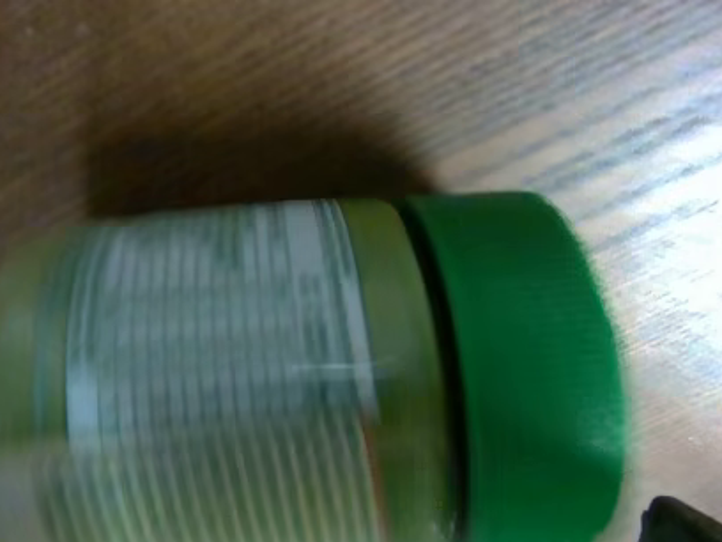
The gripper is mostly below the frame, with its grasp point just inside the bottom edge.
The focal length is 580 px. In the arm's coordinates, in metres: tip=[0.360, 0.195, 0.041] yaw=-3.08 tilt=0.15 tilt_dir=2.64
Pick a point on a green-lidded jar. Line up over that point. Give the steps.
Green-lidded jar: pixel (291, 427)
Going straight down, the gripper lands at: (317, 362)
Gap right in the image ≈ -0.008 m
Gap up in the image ≈ 0.032 m (measured parallel to the ground, though from here the point appears below the landing spot)
Image right, in the arm's axes = (cos(yaw), sin(yaw)) = (cos(-3.08), sin(-3.08)) = (-0.998, -0.062)
Image up, in the arm's axes = (-sin(yaw), cos(yaw)) = (0.062, -0.998)
Move = gap right × image right + gap up × image up = -0.008 × (-0.998, -0.062) + 0.032 × (0.062, -0.998) = (0.010, -0.031) m
Target = tip + move = (0.360, 0.195) + (0.010, -0.031) = (0.370, 0.164) m
Length of the move = √(0.010² + (-0.031)²) = 0.033 m
Lined up to begin with (within 0.02 m)? 0.033 ≥ 0.02, so no
